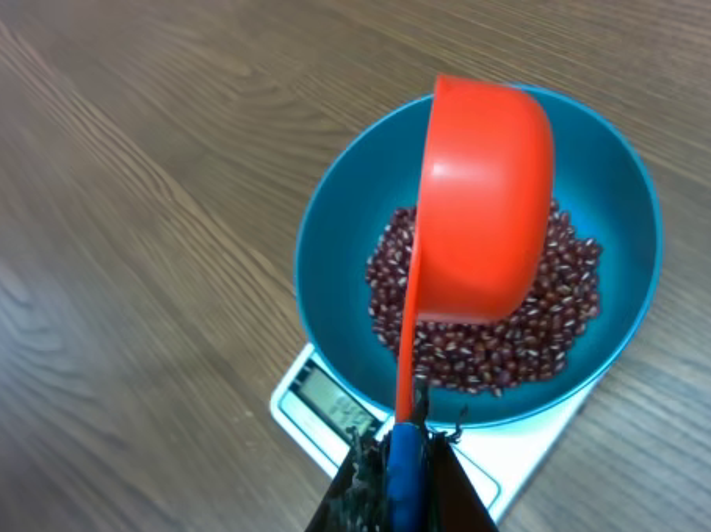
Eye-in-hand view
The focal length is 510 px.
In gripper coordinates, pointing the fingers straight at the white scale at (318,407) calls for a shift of 6.2 centimetres left and 13.2 centimetres down.
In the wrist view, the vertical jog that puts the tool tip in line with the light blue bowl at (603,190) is 0.6 centimetres up.
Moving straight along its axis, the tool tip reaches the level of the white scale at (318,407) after 18.2 centimetres.
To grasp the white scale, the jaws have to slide left.
